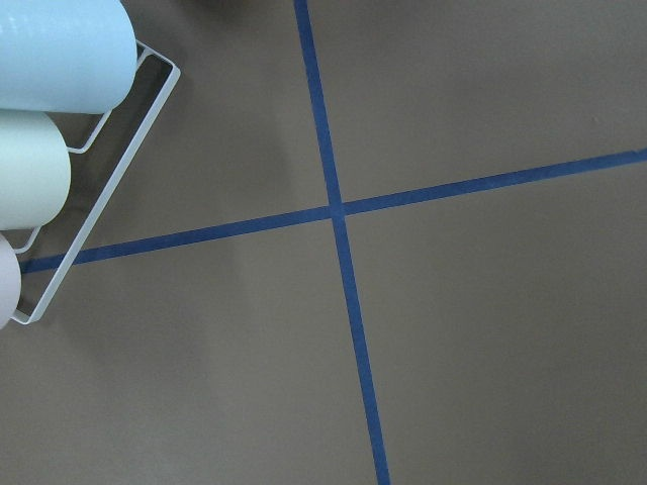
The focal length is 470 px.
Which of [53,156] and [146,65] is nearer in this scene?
[53,156]

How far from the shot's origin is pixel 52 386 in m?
0.37

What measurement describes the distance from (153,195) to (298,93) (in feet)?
0.45

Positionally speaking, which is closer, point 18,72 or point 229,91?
point 18,72

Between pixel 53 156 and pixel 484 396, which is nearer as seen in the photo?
pixel 53 156

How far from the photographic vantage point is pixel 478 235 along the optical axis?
1.200 ft

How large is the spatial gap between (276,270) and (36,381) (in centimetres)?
21.1

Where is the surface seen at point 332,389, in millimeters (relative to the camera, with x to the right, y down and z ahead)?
(6, 114, 372)

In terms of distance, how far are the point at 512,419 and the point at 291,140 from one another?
0.28 m

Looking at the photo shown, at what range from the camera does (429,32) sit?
1.175ft

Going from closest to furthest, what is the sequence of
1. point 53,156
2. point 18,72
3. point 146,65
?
point 18,72 → point 53,156 → point 146,65

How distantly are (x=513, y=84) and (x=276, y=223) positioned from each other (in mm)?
211

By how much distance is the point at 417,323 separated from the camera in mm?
369

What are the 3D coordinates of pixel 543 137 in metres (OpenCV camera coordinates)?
(0.169, -0.083, 0.362)

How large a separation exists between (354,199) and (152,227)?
0.16 metres

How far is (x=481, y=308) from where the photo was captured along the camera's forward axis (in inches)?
14.51

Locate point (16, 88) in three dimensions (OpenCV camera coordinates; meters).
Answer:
(-0.151, -0.077, 0.229)

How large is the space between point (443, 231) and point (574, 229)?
0.10 m

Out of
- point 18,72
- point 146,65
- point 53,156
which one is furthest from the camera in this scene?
point 146,65

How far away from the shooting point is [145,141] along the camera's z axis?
1.189ft

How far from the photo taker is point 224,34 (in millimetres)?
359

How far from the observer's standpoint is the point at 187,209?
36.5cm

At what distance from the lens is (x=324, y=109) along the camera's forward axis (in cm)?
36.1
